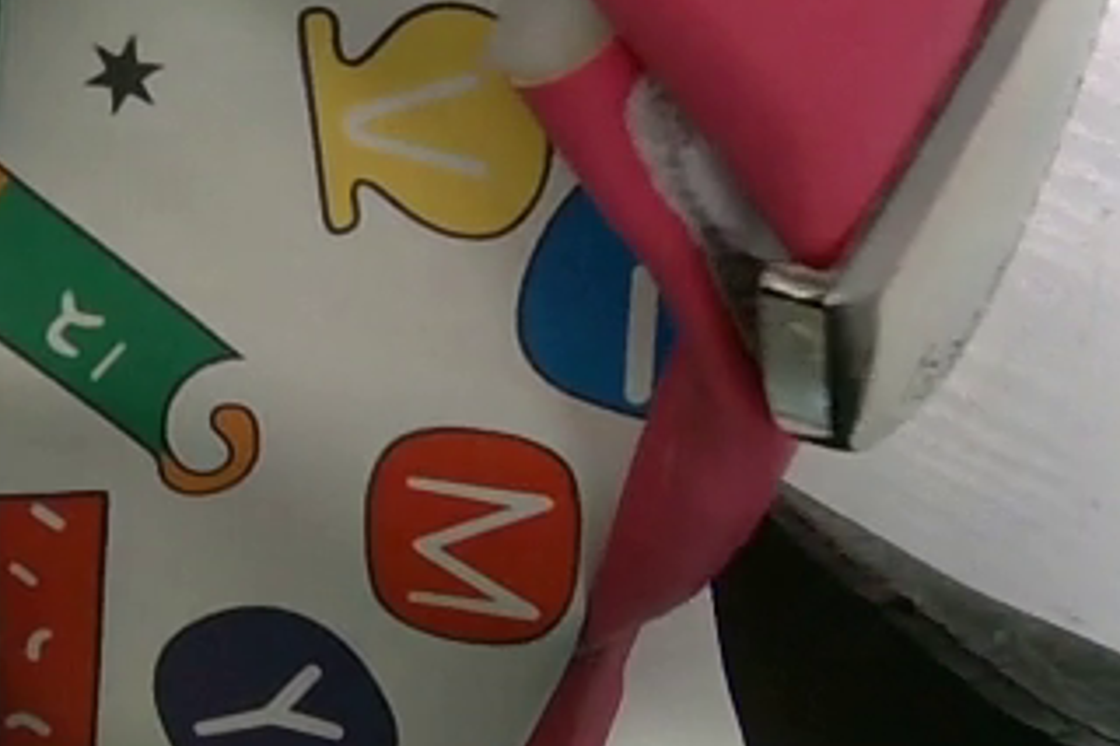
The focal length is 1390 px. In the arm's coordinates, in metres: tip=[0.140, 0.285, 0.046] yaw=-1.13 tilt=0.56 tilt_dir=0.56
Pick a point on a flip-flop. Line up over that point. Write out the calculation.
Flip-flop: pixel (376, 365)
Spot straight below the gripper: (308, 510)
Offset right in the picture ≈ 0.008 m
Offset up in the picture ≈ 0.023 m
Picture right, in the arm's axes = (cos(yaw), sin(yaw)) = (cos(-1.13), sin(-1.13)) = (0.427, -0.904)
Picture up, in the arm's axes = (-sin(yaw), cos(yaw)) = (0.904, 0.427)
Move = offset right · picture right + offset up · picture up = 0.008 · (0.427, -0.904) + 0.023 · (0.904, 0.427) = (0.024, 0.003) m
Target = tip + move = (0.140, 0.285) + (0.024, 0.003) = (0.164, 0.288) m
Length of the move = √(0.024² + 0.003²) = 0.024 m
Lined up already (within 0.02 m)? 0.024 ≥ 0.02, so no
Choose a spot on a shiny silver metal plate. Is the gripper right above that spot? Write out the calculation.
Shiny silver metal plate: pixel (859, 337)
Spot straight below the gripper: (308, 510)
Offset right in the picture ≈ 0.037 m
Offset up in the picture ≈ 0.041 m
Picture right, in the arm's axes = (cos(yaw), sin(yaw)) = (cos(-1.13), sin(-1.13)) = (0.427, -0.904)
Picture up, in the arm's axes = (-sin(yaw), cos(yaw)) = (0.904, 0.427)
Move = offset right · picture right + offset up · picture up = 0.037 · (0.427, -0.904) + 0.041 · (0.904, 0.427) = (0.053, -0.016) m
Target = tip + move = (0.140, 0.285) + (0.053, -0.016) = (0.193, 0.269) m
Length of the move = √(0.053² + (-0.016)²) = 0.055 m
Lined up (within 0.02 m)? 0.055 ≥ 0.02, so no
